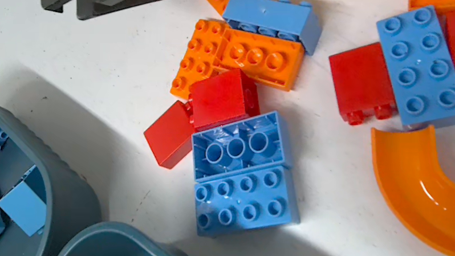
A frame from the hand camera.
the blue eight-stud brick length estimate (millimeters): 62
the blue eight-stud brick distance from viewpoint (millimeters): 216
